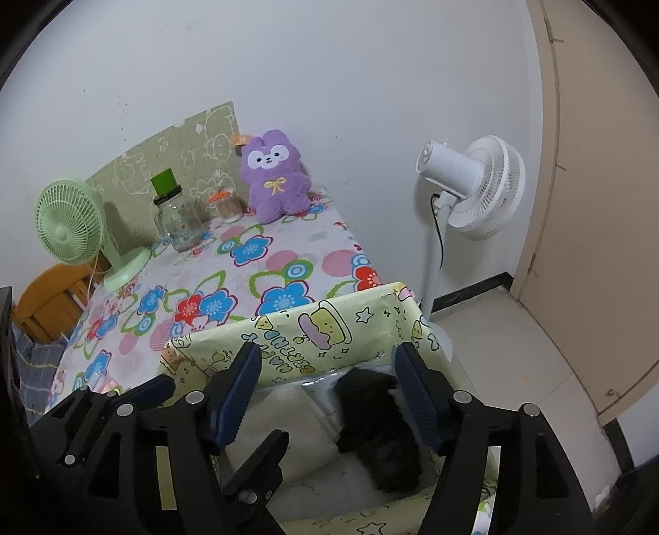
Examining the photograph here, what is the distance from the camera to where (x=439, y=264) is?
28.08 inches

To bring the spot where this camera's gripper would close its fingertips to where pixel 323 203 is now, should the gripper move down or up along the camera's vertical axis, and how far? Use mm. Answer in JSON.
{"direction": "up", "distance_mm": 212}

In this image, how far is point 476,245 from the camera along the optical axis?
925 mm

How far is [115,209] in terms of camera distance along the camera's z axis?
1.708ft

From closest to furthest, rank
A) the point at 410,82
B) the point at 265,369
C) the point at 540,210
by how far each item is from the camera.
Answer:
the point at 265,369
the point at 410,82
the point at 540,210

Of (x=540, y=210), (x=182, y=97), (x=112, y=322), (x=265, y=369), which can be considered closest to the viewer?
(x=265, y=369)

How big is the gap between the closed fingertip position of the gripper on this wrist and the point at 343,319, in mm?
56

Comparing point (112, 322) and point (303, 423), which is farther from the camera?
point (112, 322)

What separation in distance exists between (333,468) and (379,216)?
69.9 cm

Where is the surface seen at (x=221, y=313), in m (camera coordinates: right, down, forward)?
(-0.151, 0.045, 0.338)

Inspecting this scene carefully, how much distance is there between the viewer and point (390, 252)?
841 millimetres

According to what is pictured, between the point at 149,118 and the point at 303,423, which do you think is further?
the point at 149,118

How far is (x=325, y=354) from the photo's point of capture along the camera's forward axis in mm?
202

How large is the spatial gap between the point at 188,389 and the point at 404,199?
74.0 centimetres

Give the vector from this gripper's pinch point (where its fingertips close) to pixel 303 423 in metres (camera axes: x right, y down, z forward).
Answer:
(-0.019, 0.073, 0.045)

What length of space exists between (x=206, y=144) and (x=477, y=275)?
1.181 m

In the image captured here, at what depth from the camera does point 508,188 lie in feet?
1.368

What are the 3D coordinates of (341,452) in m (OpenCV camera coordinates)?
(0.011, 0.134, 0.166)

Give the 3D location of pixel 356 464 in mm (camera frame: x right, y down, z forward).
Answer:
(23, 144, 161)

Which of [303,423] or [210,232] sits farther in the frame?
[210,232]

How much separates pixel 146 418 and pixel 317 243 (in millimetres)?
384

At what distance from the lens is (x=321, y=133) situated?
56.1 cm

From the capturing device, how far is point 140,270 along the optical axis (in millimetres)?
513

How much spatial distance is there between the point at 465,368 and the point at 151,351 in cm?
107.8

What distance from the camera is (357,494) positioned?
143 millimetres

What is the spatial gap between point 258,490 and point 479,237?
0.651 metres

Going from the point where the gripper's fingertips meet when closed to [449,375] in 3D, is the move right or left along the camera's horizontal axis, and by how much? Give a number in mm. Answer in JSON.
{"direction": "right", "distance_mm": 67}
